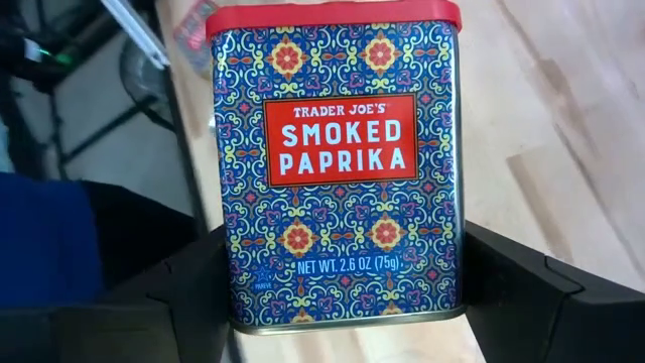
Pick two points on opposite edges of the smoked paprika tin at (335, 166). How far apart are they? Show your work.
Real size ~ 5.9 cm
Edge pixels: (220, 171), (460, 161)
Size in pixels = sqrt((460 - 220)**2 + (171 - 161)**2) = 240 px
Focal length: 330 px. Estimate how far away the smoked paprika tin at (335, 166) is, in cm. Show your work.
Distance from the camera = focal length * real size / size in pixels = 330 * 5.9 / 240 = 8.1 cm
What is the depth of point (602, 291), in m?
0.063
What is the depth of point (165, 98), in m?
0.454
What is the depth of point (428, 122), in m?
0.079
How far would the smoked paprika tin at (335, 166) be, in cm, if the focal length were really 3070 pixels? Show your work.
Distance from the camera = focal length * real size / size in pixels = 3070 * 5.9 / 240 = 75.5 cm
